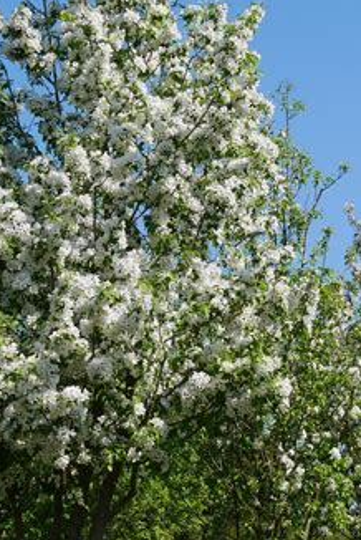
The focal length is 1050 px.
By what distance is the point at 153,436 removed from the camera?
1583cm

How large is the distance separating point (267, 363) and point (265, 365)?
0.16 feet

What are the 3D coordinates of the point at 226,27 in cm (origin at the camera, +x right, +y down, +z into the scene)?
(81, -429, 1861)

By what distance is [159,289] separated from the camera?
17.0 meters

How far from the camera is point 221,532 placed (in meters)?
30.9

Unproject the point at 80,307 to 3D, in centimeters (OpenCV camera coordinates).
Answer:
(-148, 55, 1579)

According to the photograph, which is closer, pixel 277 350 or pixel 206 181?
pixel 206 181

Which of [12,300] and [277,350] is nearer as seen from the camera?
[12,300]

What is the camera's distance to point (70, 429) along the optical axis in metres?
15.5

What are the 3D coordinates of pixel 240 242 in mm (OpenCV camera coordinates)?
(1147, -518, 19953)

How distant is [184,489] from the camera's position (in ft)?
98.0

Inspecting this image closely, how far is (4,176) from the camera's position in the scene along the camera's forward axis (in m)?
18.7

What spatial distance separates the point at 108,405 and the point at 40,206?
11.4 ft

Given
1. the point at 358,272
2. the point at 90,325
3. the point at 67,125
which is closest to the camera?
the point at 90,325

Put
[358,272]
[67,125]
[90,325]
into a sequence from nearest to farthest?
[90,325]
[67,125]
[358,272]

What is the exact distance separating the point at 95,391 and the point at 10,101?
239 inches

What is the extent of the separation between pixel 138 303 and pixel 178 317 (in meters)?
1.26

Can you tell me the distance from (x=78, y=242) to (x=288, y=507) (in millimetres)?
8949

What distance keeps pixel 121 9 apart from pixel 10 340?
278 inches

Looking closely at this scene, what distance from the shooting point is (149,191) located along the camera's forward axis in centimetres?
1747

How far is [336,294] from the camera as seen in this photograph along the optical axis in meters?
22.0

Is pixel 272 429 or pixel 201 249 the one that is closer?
pixel 201 249

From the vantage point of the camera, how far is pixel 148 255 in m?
17.5
